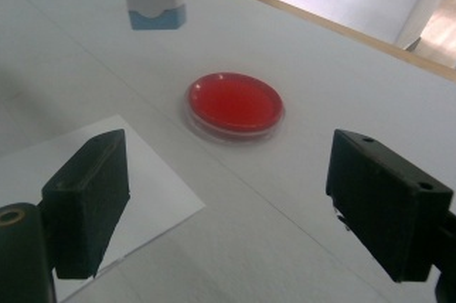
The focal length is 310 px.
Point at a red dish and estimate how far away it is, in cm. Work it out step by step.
Position in the image: (235, 104)
Edge pixels: (189, 95), (282, 112)
Size in the image = √((282 - 189)² + (112 - 95)²) = 95 px
True size ≈ 7.3 cm
Distance from the camera = focal length × true size / size in the image = 310 × 7.3 / 95 = 23.8 cm
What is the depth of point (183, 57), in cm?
31.6
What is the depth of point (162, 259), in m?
0.155
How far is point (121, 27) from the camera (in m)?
0.353
